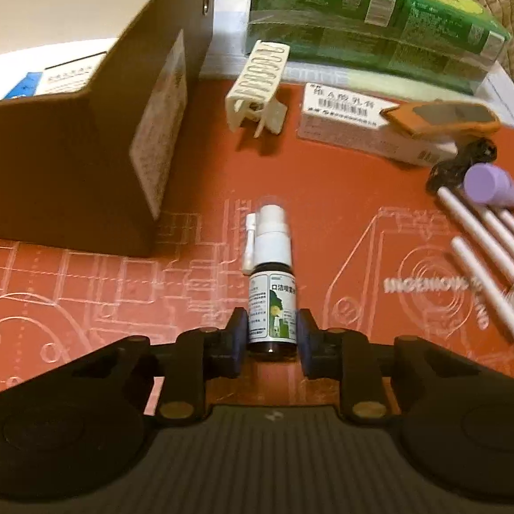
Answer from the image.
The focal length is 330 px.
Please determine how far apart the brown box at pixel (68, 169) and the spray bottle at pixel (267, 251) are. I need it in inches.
Approx. 4.1 inches
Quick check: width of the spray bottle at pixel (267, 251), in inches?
Approx. 0.9 inches
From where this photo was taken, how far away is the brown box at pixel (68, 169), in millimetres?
Approx. 107 millimetres
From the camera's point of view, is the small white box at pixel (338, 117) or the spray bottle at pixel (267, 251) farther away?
The small white box
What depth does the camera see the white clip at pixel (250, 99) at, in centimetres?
Approx. 18.9 centimetres
